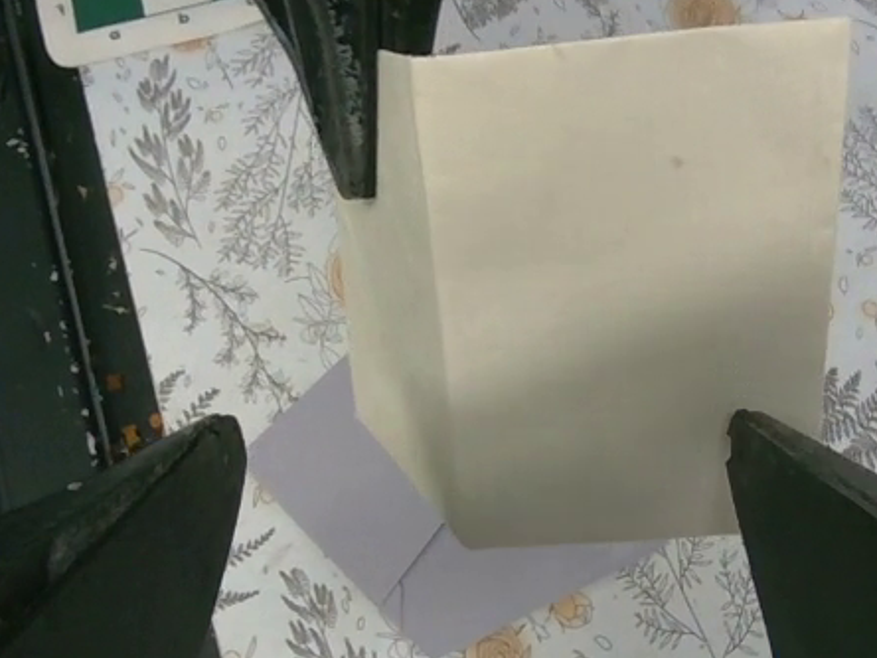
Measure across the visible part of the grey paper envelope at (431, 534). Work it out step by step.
Real span ≈ 15.3 cm
Edges: (261, 434), (549, 604)
Apparent span = √((549 − 261)² + (604 − 434)²) = 334 px
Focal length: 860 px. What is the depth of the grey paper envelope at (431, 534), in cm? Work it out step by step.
Depth = focal length × real span / apparent span = 860 × 15.3 / 334 = 39.4 cm
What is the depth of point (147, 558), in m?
0.108
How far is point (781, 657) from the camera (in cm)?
12.5
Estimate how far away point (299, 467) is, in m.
0.397
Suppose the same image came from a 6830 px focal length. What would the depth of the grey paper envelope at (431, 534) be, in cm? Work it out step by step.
Depth = focal length × real span / apparent span = 6830 × 15.3 / 334 = 312.9 cm
